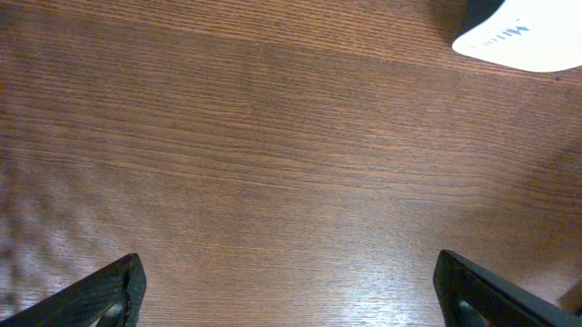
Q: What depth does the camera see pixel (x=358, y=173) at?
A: About 237 mm.
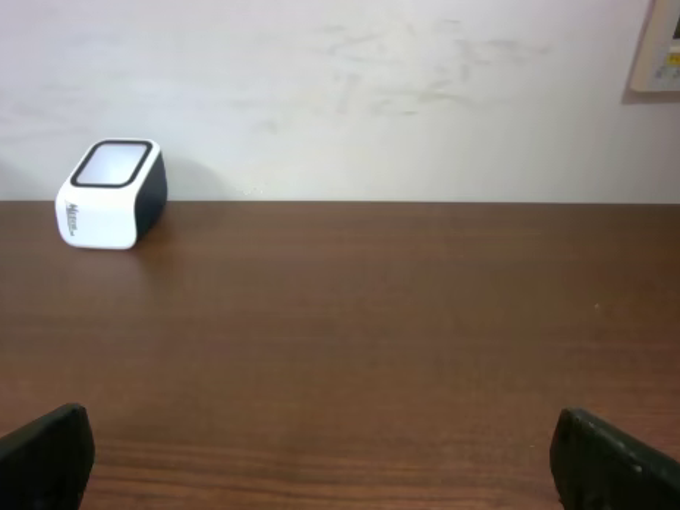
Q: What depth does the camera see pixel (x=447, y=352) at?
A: About 373 mm.
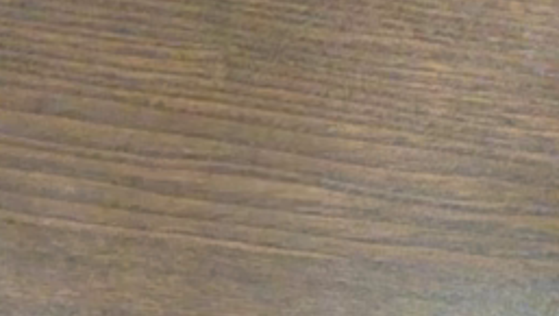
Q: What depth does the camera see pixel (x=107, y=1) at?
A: About 222 mm.
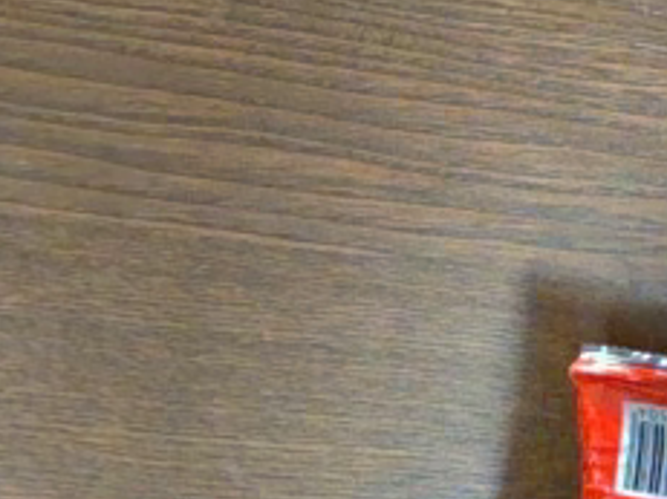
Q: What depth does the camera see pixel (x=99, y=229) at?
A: About 231 mm.
